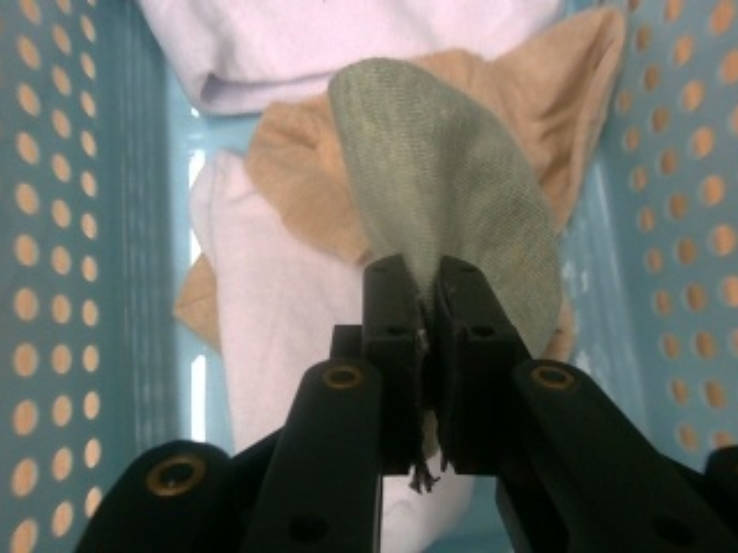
> How much is the distance from the socks at [434, 173] to the blue basket at [19, 286]? (Unit: meters) Tell me briefly.
0.113m
> Along the viewing direction, how far away is the blue basket at [19, 286]? (Unit: meters) Tell me briefly.
0.133m, roughly.
> Guess how far the socks at [434, 173] is from the lens. (Unit: meters) Tell me briefly.
Looks like 0.118m.
> Depth to point [462, 309], please. (Unit: meters) Tell me briefly.
Roughly 0.086m from the viewpoint.
> How far does point [547, 109] lie from the point of view of this shot? (Unit: meters) Tell me briefly.
It's 0.190m away.
> Depth estimate for point [116, 132], please. (Unit: meters) Tell me briefly.
The depth is 0.190m.
> what is distance of point [70, 275] to the camera
(Unit: meters) Tell me briefly.
The camera is 0.157m from point [70, 275].
